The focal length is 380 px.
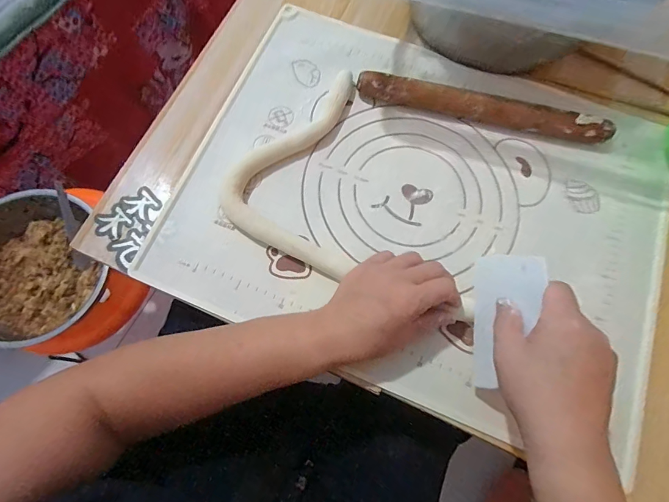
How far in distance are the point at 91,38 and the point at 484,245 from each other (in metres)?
0.76

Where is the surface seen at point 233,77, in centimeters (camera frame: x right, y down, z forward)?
(-12.8, -21.7, 46.6)

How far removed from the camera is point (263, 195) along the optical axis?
410 mm

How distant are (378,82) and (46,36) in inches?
22.53

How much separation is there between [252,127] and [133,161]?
0.466 ft

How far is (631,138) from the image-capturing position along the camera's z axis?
0.48m

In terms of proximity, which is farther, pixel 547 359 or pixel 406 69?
pixel 406 69

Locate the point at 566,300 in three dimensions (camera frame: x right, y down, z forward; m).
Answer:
(0.162, 0.036, 0.292)

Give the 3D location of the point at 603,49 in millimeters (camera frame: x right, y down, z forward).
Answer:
(338, -255, 527)

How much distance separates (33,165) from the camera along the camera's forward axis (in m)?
0.66

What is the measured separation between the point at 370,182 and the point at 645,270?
0.961 feet

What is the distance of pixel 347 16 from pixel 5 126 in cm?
58.1

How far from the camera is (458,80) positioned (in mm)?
480

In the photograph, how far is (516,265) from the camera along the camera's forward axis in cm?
34.2

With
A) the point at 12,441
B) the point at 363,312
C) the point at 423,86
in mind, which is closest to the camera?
the point at 12,441

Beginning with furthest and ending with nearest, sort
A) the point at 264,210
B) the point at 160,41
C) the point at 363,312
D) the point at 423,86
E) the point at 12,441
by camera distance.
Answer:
1. the point at 160,41
2. the point at 423,86
3. the point at 264,210
4. the point at 363,312
5. the point at 12,441

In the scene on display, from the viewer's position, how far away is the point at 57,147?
2.273ft

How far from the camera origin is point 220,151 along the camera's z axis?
0.42 metres

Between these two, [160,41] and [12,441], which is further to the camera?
[160,41]

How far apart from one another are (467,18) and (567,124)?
16.1 centimetres

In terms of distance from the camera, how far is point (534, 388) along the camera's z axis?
0.27m

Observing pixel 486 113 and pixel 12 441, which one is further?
pixel 486 113

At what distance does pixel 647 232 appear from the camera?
0.45 metres
